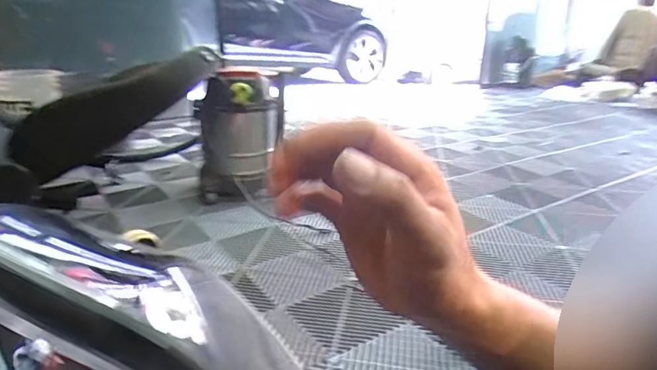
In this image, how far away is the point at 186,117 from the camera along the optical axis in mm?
2435

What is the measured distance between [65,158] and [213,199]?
445mm

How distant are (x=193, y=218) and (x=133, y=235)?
0.716 meters

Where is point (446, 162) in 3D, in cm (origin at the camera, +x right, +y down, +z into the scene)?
(49.8, -9.6, 189.3)

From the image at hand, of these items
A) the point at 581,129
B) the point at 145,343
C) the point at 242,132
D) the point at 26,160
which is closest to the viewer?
the point at 145,343

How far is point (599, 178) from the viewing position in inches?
68.52

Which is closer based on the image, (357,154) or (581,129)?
(357,154)

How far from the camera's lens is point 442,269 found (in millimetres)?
213

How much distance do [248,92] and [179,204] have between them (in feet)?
1.441

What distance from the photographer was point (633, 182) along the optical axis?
1713mm

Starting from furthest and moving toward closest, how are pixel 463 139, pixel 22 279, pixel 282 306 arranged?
1. pixel 463 139
2. pixel 282 306
3. pixel 22 279

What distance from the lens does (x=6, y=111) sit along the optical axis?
1.876 m

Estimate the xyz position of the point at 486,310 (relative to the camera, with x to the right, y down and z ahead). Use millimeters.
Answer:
(89, 71, 252)

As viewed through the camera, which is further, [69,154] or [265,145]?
[265,145]

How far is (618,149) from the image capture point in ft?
6.918

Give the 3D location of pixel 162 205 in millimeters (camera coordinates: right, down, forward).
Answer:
(-537, 67, 1448)

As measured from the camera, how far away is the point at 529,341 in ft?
0.887

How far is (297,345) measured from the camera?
850 mm

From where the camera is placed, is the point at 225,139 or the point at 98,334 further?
the point at 225,139

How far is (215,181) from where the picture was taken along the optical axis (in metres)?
1.556

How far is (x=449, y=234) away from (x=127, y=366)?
16.3 cm

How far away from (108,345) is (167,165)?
181.9 cm

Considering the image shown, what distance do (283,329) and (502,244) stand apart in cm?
68.7
